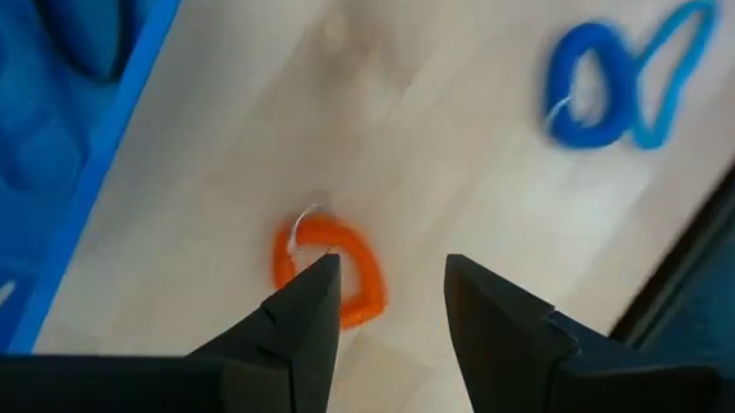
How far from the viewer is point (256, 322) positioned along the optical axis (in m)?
0.068

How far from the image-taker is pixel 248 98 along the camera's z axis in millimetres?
156

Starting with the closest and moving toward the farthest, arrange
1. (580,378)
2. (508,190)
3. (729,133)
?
(580,378), (508,190), (729,133)

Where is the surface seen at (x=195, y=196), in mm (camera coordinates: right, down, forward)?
(-66, -4, 159)

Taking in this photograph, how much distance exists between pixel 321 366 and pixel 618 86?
19.6 centimetres

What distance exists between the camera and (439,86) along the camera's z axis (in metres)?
0.178

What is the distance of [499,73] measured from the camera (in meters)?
0.185

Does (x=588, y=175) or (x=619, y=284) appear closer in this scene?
(x=588, y=175)

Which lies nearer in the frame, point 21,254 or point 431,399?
point 21,254

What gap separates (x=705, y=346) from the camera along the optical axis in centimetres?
26.9

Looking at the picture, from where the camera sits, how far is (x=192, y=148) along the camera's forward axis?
0.505ft

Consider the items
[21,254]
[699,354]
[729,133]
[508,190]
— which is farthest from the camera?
[699,354]

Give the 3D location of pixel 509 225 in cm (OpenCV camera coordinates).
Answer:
(6.9, 0.9, 20.7)

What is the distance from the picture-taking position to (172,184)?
155 millimetres

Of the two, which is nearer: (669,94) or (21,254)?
(21,254)

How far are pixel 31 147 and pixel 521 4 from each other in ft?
0.638

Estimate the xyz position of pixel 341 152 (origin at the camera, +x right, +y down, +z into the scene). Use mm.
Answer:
(-11, -22, 172)

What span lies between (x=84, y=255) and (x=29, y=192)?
28 mm

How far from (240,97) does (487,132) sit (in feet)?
0.352

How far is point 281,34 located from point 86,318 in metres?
0.131

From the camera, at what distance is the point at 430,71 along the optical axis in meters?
0.175

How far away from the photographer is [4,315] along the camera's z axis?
0.418 ft

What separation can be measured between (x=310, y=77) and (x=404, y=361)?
0.140 m
